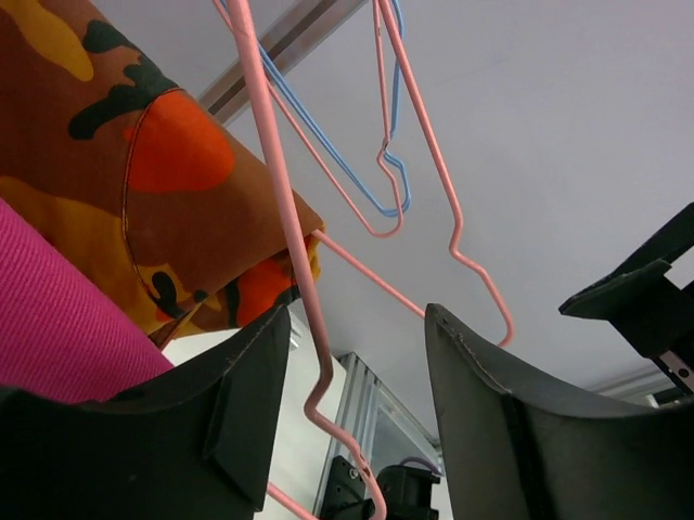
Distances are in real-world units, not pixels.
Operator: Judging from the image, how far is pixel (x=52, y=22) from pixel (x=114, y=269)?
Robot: The direct distance between pixel (x=52, y=22) and pixel (x=114, y=269) works out to 12.6 centimeters.
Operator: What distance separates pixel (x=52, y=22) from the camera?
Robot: Pixel (x=52, y=22) sits 20.0 centimeters from the camera.
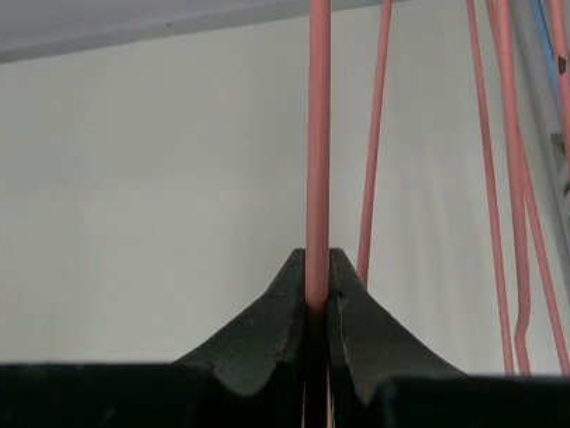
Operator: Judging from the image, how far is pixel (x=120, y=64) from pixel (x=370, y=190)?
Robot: The direct distance between pixel (x=120, y=64) and pixel (x=370, y=190) works out to 36.2 centimeters.
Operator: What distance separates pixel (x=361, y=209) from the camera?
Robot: Pixel (x=361, y=209) sits 55.8 centimeters from the camera.
